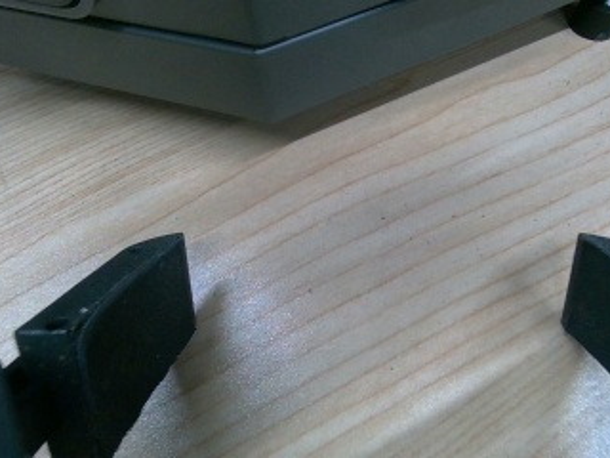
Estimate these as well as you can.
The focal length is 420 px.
Of the spot at pixel (528, 52) and the spot at pixel (307, 163), the camera is farther from the spot at pixel (528, 52).
Between the spot at pixel (448, 350) and the spot at pixel (410, 77), the one closer to the camera is the spot at pixel (448, 350).
Measured from the camera, the spot at pixel (138, 193) is 6.4 inches away.
In camera coordinates, the spot at pixel (540, 58) has a depth of 7.5 inches.
From where the picture was taken, the spot at pixel (321, 231) is about 5.9 inches away.
